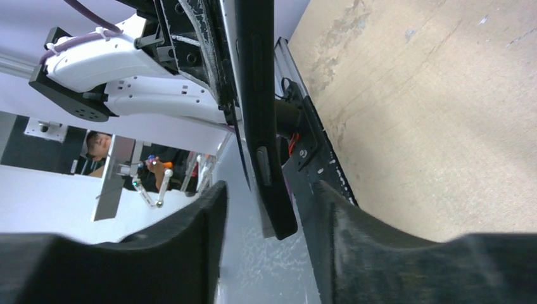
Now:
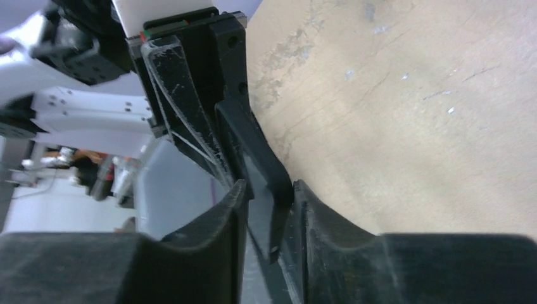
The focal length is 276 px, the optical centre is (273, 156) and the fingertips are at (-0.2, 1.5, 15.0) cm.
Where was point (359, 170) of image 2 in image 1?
[421, 144]
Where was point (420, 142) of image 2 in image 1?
[504, 99]
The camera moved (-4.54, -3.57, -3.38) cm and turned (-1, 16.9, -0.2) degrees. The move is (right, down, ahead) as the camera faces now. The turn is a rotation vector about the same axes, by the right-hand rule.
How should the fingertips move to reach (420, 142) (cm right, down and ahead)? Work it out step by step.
In image 1: (504, 99)
Lens distortion: small
Corrected for the turn = (504, 99) rotated by (1, -16.9, 0.2) degrees = (391, 104)
Parallax in y = 104 - 142 = -38 px
Pixels from centre = 104 - 156 = -52 px
Depth = (focal length × move down - pixels from centre × move ahead) / parallax = (276 × (-3.57) - (-52) × (-3.38)) / (-38) = (-985.32 - 175.76) / (-38) = -1161.08 / (-38) = 30.6 cm
Right of the camera = (x - centre x) × depth / focal length = (420 - 273) × 30.6 / 276 = 16.3 cm
Down from the camera = (y - centre y) × depth / focal length = (142 - 156) × 30.6 / 276 = -1.6 cm
Offset = (right, down, depth) - fingertips = (16.3, -1.6, 30.6) - (-0.2, 1.5, 15.0) = (16.5, -3.1, 15.6) cm
Is that point where the fingertips would close? no
